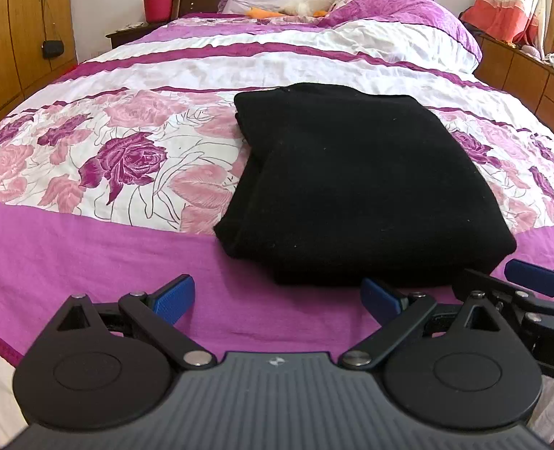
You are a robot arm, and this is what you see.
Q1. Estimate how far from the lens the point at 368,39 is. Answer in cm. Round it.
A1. In this image, the depth of the point at 368,39 is roughly 65 cm.

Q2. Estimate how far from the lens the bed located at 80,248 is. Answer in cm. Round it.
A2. In this image, the depth of the bed located at 80,248 is roughly 16 cm.

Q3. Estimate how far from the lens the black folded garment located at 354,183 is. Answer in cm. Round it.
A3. In this image, the depth of the black folded garment located at 354,183 is roughly 16 cm.

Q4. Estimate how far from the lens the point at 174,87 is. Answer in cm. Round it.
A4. In this image, the depth of the point at 174,87 is roughly 36 cm.

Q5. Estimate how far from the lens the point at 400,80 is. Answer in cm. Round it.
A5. In this image, the depth of the point at 400,80 is roughly 44 cm.

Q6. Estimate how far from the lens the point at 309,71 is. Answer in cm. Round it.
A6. In this image, the depth of the point at 309,71 is roughly 42 cm.

